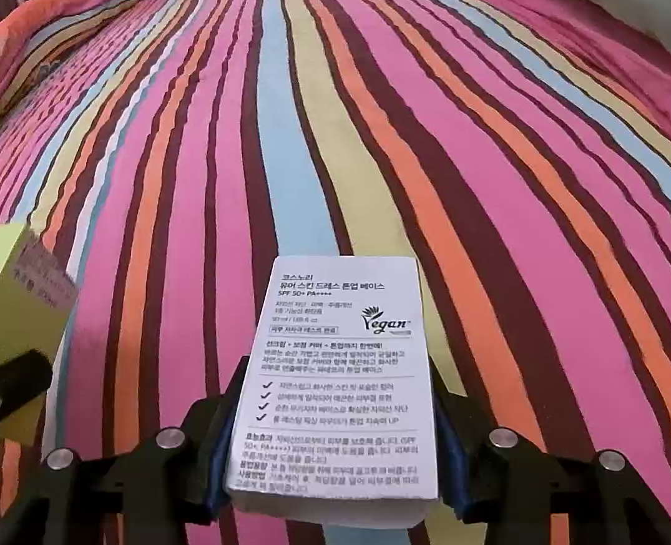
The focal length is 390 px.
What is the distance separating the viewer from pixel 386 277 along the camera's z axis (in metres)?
0.118

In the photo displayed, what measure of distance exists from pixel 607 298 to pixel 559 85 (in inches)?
9.05

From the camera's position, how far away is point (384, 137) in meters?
0.250

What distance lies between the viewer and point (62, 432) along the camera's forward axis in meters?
0.155

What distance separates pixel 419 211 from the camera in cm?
20.6

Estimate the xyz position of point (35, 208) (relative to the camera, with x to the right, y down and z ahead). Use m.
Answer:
(-0.285, -0.059, 0.278)

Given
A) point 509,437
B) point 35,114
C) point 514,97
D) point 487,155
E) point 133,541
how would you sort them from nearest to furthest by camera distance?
point 133,541 < point 509,437 < point 487,155 < point 514,97 < point 35,114

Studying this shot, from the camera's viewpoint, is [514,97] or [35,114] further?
[35,114]

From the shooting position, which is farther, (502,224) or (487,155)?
(487,155)

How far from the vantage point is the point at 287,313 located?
0.109 metres

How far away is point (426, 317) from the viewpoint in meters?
0.169

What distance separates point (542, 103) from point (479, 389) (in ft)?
0.803

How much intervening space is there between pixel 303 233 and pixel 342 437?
0.143 metres

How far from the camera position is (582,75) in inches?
11.40

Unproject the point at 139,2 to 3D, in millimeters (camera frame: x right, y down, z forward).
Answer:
(-711, -973, 992)

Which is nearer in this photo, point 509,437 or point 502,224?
point 509,437

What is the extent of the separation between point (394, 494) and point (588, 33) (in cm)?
46.3

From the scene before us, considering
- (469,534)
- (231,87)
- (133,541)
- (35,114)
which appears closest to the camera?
(133,541)

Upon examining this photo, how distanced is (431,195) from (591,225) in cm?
9.8

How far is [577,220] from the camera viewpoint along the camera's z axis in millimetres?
187

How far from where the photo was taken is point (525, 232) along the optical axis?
18.8cm

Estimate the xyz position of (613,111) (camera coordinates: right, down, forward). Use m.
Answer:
(0.241, -0.139, 0.246)
